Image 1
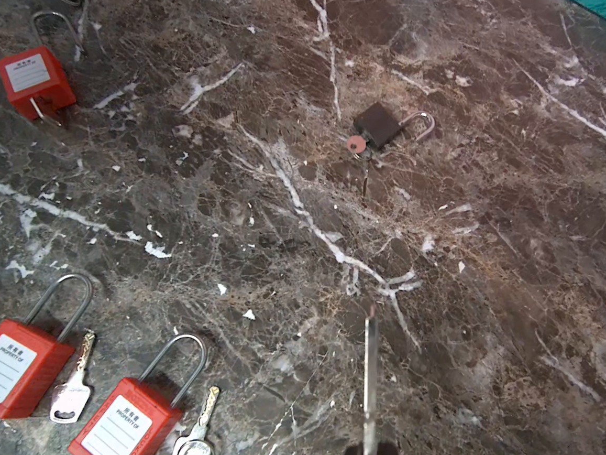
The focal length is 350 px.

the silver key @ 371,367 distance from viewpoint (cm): 20.7
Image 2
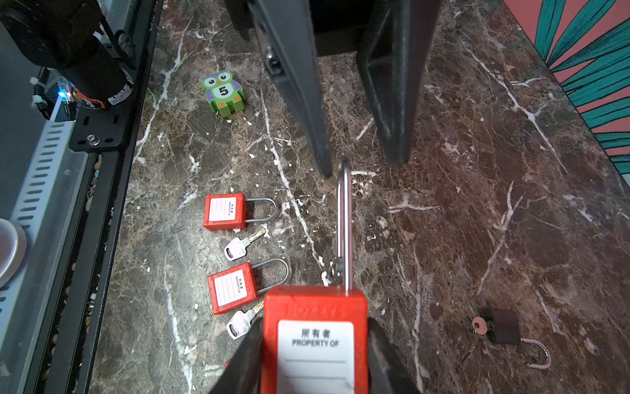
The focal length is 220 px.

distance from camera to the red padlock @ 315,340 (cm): 8.0
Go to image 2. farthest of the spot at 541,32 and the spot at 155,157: spot at 541,32
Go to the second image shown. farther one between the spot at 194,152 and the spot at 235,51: spot at 235,51
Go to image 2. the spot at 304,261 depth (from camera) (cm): 27.0
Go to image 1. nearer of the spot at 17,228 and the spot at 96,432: spot at 96,432
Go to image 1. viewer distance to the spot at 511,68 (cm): 33.2
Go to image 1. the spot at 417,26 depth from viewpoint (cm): 36.2
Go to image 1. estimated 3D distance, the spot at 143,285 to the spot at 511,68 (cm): 37.5
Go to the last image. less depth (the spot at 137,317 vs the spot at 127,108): spot at 137,317
